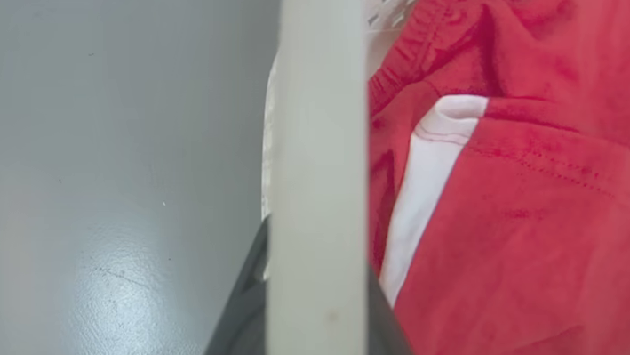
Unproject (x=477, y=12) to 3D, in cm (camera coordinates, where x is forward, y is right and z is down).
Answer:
(17.6, 6.8, -6.9)

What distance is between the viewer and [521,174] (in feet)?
0.57

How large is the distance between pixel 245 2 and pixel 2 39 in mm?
170

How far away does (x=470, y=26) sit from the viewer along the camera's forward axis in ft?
0.59

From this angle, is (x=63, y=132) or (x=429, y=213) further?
(x=63, y=132)

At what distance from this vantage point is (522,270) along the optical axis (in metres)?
0.17

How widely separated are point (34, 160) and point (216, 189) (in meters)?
0.12

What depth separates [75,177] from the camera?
296mm

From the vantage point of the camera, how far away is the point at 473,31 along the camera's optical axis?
7.16 inches

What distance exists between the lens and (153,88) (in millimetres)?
308

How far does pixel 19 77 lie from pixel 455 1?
28.7 cm

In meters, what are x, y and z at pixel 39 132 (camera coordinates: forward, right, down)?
(0.292, -0.191, -0.031)

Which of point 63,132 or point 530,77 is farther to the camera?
point 63,132

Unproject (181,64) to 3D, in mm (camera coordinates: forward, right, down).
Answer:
(310, -98, -82)

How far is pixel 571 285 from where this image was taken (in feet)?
0.58

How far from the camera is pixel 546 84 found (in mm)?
179

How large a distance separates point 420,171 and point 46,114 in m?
0.26

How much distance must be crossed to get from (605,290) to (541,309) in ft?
0.10

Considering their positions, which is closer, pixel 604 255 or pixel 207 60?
pixel 604 255

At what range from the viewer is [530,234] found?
0.571ft
